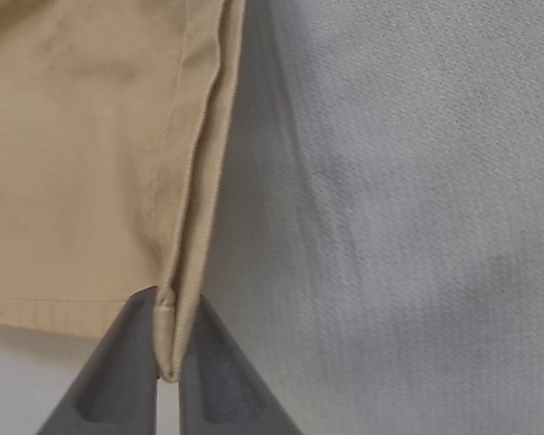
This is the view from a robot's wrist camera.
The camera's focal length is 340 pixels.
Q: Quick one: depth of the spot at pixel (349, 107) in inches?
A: 4.8 inches
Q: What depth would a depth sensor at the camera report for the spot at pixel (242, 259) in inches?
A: 5.2 inches
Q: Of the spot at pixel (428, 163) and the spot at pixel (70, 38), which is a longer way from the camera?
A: the spot at pixel (70, 38)
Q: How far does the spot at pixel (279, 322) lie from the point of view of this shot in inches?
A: 5.0 inches
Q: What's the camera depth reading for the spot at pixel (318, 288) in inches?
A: 4.9 inches
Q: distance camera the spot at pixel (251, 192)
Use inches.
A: 5.2 inches
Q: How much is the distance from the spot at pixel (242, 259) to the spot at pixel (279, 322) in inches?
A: 1.0 inches
